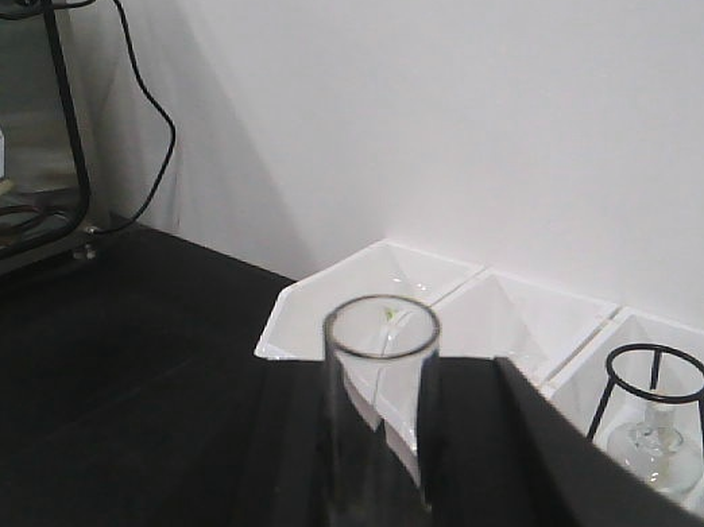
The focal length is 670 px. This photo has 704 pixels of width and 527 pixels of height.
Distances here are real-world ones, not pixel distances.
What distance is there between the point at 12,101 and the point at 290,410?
1054 mm

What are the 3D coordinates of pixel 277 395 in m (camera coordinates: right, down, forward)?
(-0.012, 0.021, 0.105)

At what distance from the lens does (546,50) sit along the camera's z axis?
0.639 metres

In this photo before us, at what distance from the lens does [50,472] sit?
677mm

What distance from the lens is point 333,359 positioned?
106 mm

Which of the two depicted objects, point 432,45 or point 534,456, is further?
point 432,45

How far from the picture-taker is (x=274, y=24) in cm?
87.5

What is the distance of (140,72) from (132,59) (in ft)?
0.158

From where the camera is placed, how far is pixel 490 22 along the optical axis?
668mm

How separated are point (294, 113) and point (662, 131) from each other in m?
0.485

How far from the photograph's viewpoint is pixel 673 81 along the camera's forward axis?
0.573 m

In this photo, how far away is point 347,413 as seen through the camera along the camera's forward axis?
102mm

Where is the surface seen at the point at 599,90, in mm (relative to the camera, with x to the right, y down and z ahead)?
(235, -164, 619)

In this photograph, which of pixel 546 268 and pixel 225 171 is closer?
pixel 546 268

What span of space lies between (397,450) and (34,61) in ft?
3.484

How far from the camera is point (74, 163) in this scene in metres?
1.077

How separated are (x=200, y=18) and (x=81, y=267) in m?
0.453

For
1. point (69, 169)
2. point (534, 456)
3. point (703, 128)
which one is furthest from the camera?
point (69, 169)

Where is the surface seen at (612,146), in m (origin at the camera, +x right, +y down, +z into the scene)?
(0.251, -0.113, 0.630)

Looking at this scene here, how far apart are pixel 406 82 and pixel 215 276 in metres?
0.467

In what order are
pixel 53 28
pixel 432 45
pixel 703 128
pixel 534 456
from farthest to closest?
pixel 53 28 → pixel 432 45 → pixel 703 128 → pixel 534 456

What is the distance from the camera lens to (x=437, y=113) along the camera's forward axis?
2.466ft

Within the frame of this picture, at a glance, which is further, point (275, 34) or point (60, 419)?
point (275, 34)
